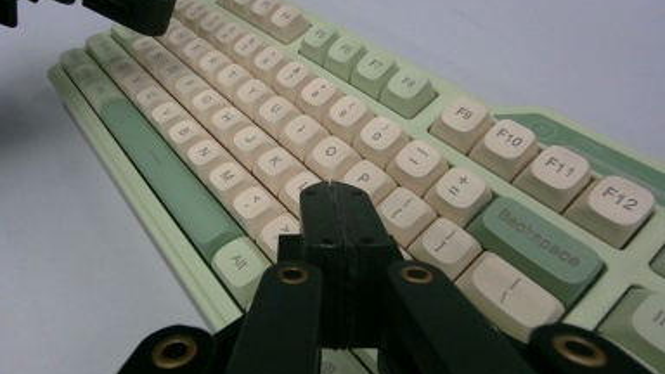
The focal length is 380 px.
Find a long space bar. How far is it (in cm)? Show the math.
Position in the image: (206, 224)
Endpoints: (151, 188), (183, 163)
Span in the image = √((183 - 151)² + (188 - 163)²) = 41 px
Physical span ≈ 1.7 cm
Distance from the camera = focal length · physical span / span in the image = 380 · 1.7 / 41 = 15.8 cm
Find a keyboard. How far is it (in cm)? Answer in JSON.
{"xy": [248, 106], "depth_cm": 18.1}
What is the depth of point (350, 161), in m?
0.151
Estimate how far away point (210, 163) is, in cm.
16.4
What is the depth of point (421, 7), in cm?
25.5
